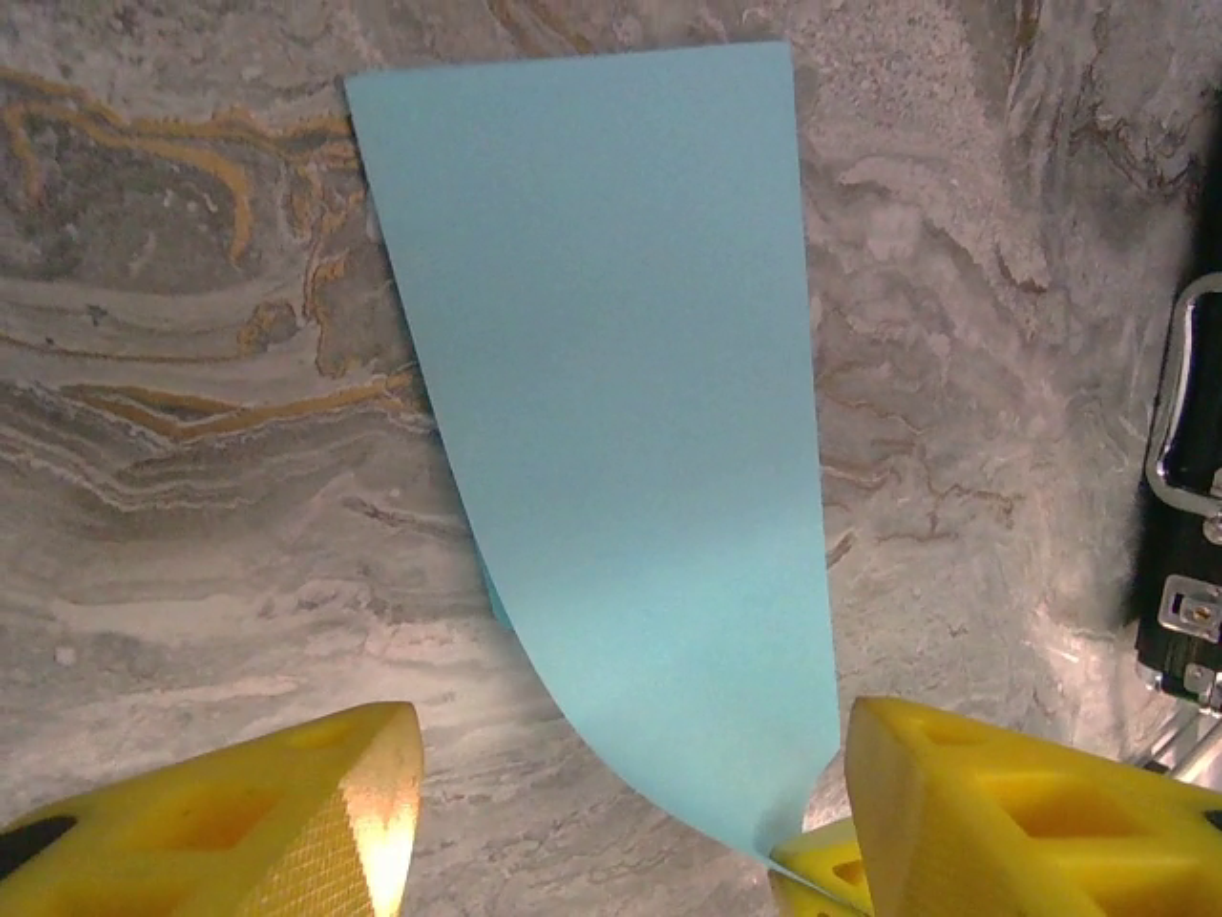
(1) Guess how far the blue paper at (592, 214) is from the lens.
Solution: 14.5 cm
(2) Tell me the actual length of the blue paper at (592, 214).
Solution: 15.8 cm
